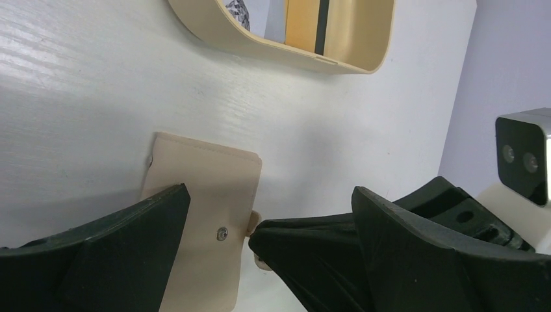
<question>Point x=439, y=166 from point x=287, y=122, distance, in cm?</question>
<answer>59.6 cm</answer>
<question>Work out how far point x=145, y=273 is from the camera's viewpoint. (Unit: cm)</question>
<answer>10.5 cm</answer>
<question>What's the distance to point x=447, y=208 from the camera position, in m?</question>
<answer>0.156 m</answer>
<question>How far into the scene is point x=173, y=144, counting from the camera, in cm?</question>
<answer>15.9 cm</answer>
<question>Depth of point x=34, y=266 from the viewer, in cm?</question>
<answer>5.8 cm</answer>
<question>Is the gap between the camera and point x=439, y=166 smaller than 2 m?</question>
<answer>yes</answer>
